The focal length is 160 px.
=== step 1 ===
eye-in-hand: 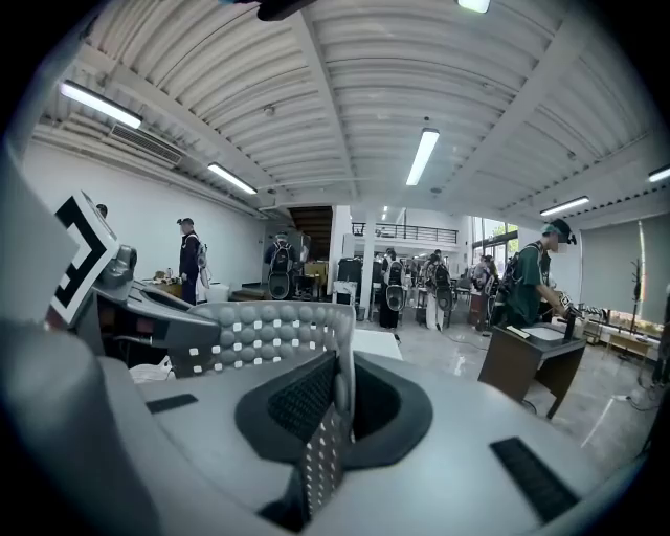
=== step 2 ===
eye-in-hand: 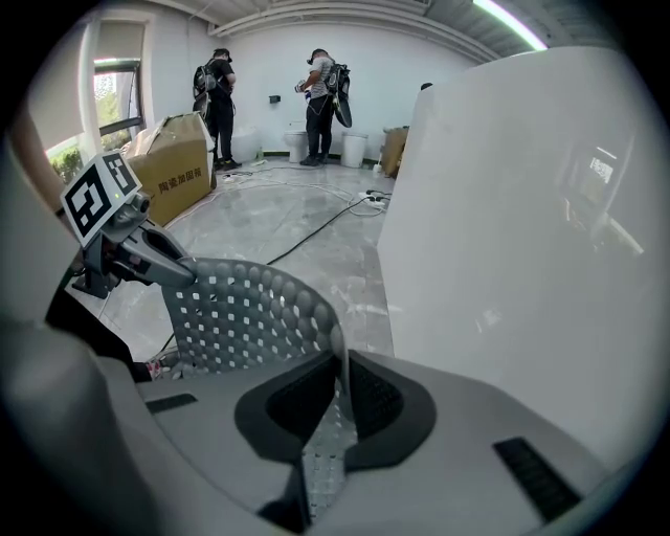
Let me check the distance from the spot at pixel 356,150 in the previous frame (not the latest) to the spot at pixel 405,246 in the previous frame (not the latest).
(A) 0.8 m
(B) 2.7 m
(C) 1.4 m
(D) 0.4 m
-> (B) 2.7 m
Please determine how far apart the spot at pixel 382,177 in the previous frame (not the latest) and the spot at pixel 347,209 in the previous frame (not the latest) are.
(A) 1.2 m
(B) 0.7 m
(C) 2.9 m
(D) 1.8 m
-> (D) 1.8 m
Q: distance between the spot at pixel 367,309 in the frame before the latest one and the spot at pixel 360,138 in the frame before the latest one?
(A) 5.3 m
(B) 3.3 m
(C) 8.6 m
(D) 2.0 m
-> (B) 3.3 m
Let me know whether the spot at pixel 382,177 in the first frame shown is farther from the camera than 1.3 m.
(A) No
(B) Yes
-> (B) Yes
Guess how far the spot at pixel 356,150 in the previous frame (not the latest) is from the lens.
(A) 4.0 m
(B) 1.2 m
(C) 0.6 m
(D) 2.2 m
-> (D) 2.2 m
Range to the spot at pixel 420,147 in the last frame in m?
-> 0.3 m
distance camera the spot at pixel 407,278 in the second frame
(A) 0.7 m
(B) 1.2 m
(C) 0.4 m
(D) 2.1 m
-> (C) 0.4 m
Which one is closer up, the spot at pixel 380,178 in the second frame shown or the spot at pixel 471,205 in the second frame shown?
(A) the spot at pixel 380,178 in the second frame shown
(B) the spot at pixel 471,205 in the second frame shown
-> (B) the spot at pixel 471,205 in the second frame shown
